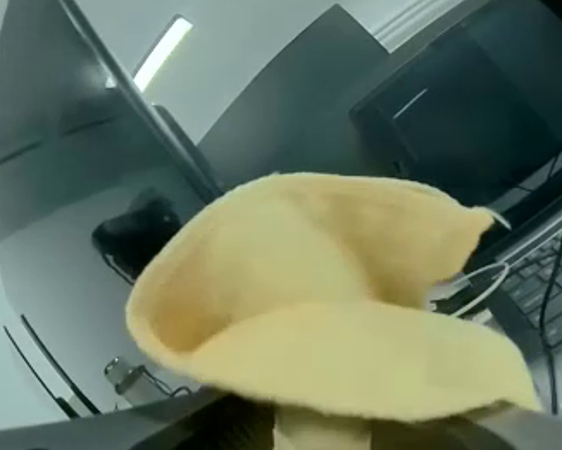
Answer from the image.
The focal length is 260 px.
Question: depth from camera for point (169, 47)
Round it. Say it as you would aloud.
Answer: Seven feet

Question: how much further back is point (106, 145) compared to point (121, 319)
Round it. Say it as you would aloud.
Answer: Three feet

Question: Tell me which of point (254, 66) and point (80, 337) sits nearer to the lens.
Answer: Point (80, 337)

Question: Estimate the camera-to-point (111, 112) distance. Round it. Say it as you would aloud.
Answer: Ten feet

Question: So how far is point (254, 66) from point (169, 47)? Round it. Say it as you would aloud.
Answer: Four feet

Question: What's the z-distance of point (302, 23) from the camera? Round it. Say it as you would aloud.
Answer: Nine feet

